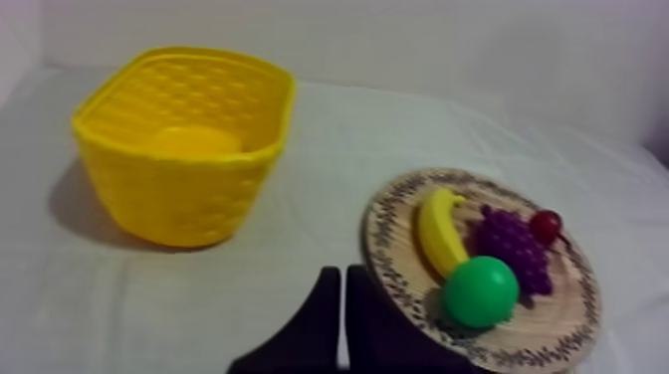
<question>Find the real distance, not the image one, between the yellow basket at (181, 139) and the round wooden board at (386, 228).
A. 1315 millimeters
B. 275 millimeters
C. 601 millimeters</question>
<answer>B</answer>
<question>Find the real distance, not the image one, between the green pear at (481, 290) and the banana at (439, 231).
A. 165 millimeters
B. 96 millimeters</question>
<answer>B</answer>
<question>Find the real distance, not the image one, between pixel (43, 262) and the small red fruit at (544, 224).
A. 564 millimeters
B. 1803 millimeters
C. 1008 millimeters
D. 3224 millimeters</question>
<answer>A</answer>
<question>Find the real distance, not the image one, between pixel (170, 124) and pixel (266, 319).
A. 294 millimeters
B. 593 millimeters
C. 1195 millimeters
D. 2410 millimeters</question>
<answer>A</answer>
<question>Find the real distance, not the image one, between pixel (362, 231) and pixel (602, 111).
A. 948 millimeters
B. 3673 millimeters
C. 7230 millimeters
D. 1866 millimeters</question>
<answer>A</answer>
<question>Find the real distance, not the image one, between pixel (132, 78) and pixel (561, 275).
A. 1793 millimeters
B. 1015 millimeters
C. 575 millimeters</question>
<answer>C</answer>
